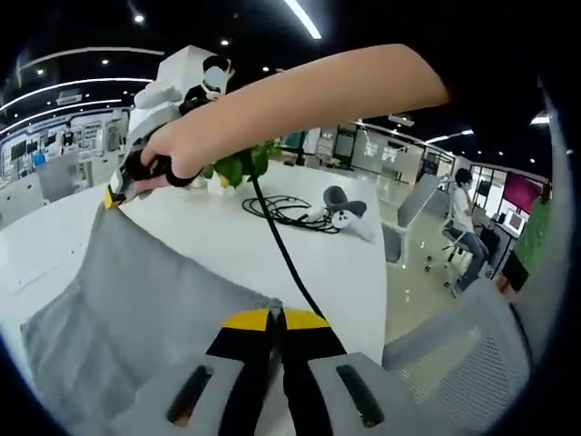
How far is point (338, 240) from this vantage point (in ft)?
1.628

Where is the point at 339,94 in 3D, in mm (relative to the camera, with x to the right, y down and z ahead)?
(38, -87, 108)

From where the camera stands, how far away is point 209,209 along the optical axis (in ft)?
1.787

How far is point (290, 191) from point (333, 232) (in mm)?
375

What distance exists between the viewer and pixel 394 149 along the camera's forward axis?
4.865m

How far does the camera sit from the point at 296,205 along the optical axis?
675 mm

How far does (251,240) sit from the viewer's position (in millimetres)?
432

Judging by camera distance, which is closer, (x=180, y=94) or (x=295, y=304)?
(x=180, y=94)

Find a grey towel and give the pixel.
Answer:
(137, 309)

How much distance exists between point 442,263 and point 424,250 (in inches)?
15.28

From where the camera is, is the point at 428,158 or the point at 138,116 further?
the point at 428,158

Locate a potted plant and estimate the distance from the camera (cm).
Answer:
(238, 165), 53.3 cm

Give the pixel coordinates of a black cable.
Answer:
(282, 250)

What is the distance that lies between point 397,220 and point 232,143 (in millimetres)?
1266

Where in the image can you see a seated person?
(463, 222)

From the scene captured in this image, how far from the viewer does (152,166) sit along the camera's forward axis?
185 millimetres

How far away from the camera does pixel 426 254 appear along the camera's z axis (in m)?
2.200

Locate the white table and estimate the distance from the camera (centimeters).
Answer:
[226, 236], 42.8 centimeters

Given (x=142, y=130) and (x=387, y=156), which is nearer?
(x=142, y=130)

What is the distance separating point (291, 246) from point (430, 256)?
2.761 metres

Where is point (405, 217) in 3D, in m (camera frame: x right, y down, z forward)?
(0.733, -0.025, 0.999)

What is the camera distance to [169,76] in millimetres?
2194
